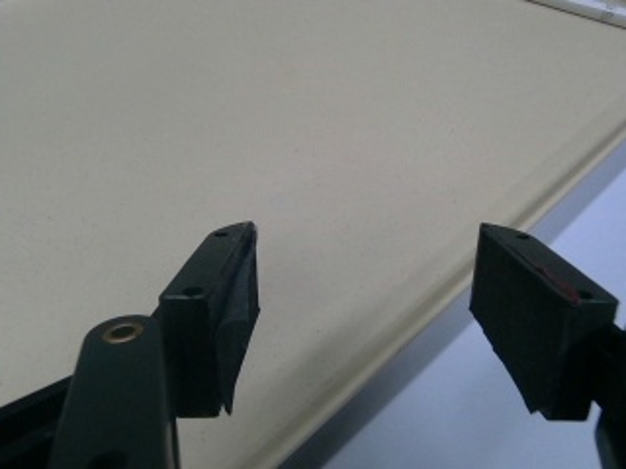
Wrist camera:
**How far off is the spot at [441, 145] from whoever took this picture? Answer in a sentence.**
Relative to the camera, the spot at [441, 145] sits at a depth of 226 millimeters.

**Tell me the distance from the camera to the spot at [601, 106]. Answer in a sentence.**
In this image, the depth of the spot at [601, 106] is roughly 240 millimeters.

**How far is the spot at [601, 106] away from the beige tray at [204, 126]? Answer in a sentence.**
distance from the spot at [601, 106] to the beige tray at [204, 126] is roughly 228 millimeters

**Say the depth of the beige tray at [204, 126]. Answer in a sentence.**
The beige tray at [204, 126] is at a depth of 238 millimeters.

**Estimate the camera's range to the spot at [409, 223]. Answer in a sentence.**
The distance from the camera to the spot at [409, 223] is 201 millimeters.

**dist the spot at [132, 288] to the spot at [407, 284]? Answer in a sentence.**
The estimated distance from the spot at [407, 284] to the spot at [132, 288] is 120 millimeters.

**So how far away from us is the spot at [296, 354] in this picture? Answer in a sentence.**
The camera is separated from the spot at [296, 354] by 169 millimeters.

